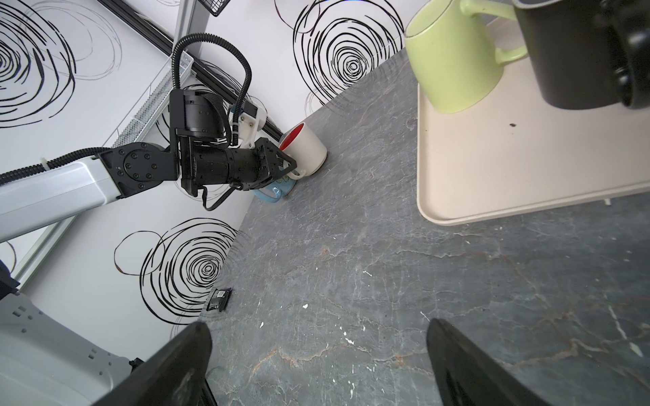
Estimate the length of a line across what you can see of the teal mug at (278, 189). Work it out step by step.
Physical size ≈ 9.9 cm
Edges: (260, 198), (295, 181)
Apparent size = √((295 − 260)² + (198 − 181)²) = 39 px
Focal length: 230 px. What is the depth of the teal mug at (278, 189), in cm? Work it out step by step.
Depth = focal length × physical size / apparent size = 230 × 9.9 / 39 = 58.4 cm
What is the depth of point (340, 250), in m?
0.338
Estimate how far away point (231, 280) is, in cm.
60.2
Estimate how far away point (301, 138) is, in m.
0.467
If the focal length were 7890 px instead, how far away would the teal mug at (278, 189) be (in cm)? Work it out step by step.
Depth = focal length × physical size / apparent size = 7890 × 9.9 / 39 = 2002.8 cm
